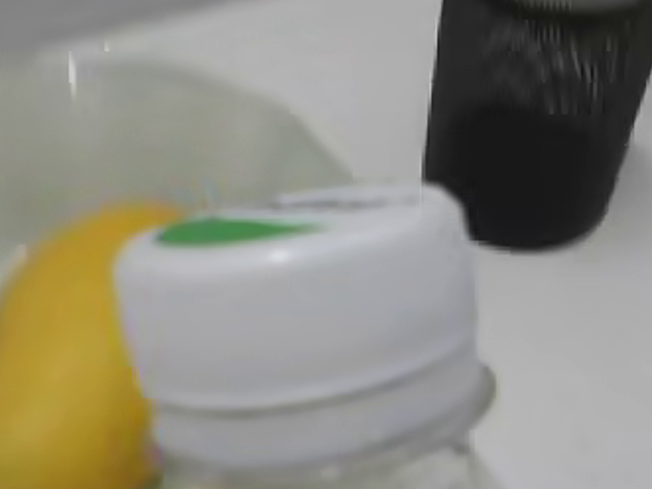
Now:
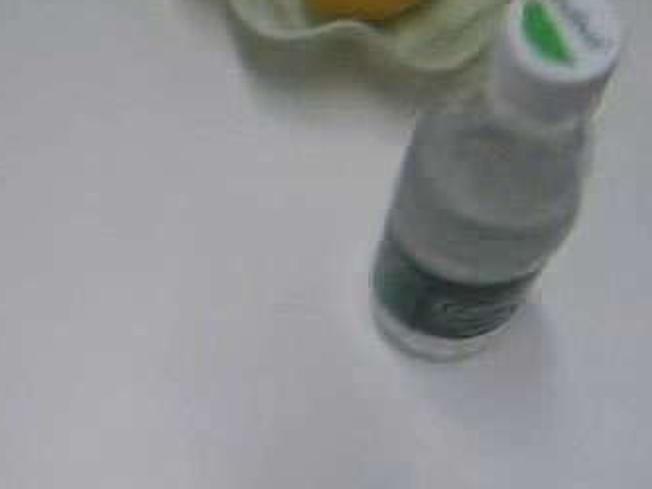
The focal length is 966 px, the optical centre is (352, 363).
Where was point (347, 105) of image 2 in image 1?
out of view
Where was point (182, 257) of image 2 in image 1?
out of view
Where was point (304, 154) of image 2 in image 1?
out of view
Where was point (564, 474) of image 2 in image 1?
out of view
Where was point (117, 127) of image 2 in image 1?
out of view
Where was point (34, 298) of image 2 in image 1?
out of view
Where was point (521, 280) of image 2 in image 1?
out of view
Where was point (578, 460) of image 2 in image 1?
out of view
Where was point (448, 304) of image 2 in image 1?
out of view
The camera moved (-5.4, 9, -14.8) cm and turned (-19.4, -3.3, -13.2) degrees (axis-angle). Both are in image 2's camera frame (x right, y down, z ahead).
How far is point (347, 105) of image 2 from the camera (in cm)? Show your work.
Same point in image 1: out of view, so can't triangulate
Depth ≈ 42.8 cm
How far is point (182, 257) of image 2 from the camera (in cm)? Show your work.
Same point in image 1: out of view, so can't triangulate
Depth ≈ 39.4 cm
